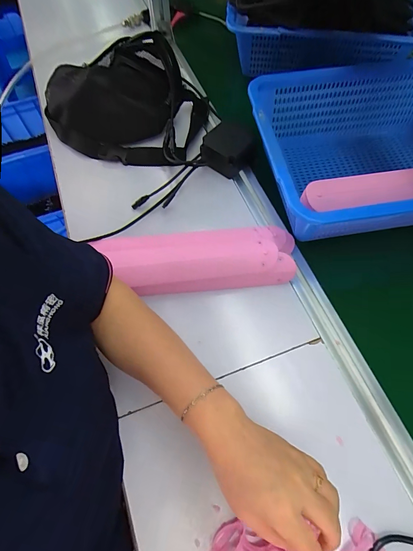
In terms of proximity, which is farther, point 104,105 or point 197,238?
point 104,105

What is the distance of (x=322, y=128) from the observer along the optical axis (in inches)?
23.36

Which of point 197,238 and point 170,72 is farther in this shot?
point 170,72

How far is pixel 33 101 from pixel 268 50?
3.488ft

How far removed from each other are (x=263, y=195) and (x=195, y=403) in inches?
15.09

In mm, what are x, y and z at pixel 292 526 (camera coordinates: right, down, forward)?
(67, 196, 248)

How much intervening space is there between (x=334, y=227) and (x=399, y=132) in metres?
0.31

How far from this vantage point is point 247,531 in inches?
13.45

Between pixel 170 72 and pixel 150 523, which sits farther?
pixel 170 72

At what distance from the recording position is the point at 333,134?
60.6 centimetres

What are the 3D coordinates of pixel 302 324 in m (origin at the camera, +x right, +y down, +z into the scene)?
(0.134, 0.068, 0.440)

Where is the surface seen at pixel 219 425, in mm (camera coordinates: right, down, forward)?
(12, 139, 295)

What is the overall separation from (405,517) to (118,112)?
71.8 centimetres

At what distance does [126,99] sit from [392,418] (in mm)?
636

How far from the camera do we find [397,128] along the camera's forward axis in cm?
60.1

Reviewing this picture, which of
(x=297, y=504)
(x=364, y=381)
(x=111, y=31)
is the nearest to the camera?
(x=297, y=504)

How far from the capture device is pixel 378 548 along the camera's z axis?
1.087 feet

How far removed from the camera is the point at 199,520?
0.35 meters

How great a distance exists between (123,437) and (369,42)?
0.76 meters

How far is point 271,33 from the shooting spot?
58.2 centimetres

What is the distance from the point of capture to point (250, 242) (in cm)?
45.4

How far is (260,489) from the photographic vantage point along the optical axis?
0.26 meters

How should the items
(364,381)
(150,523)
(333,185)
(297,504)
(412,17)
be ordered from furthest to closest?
(412,17) → (333,185) → (364,381) → (150,523) → (297,504)
